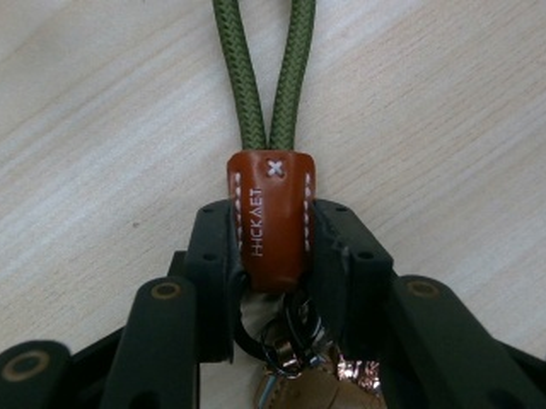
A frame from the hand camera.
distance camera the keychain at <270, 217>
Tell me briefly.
Around 3.4 inches.

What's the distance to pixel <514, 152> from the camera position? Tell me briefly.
I'd say 4.7 inches.

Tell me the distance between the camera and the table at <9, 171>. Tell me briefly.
Around 4.2 inches.

